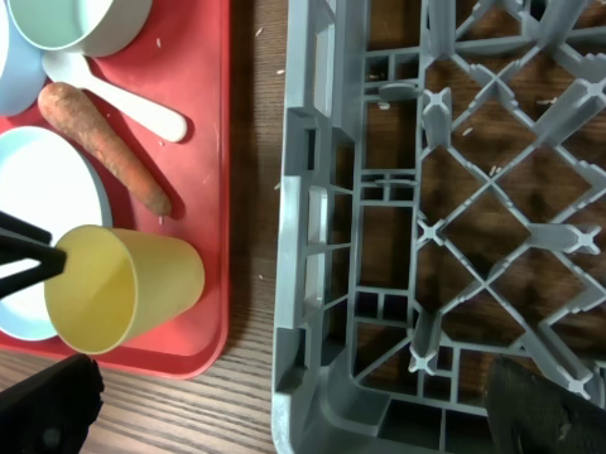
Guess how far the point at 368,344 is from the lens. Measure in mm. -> 256 mm
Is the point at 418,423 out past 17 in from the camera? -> No
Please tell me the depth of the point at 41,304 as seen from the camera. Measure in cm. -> 36 cm
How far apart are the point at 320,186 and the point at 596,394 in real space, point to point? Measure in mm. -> 166 mm
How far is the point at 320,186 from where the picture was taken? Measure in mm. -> 196 mm
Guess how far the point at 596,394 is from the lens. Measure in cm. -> 20 cm
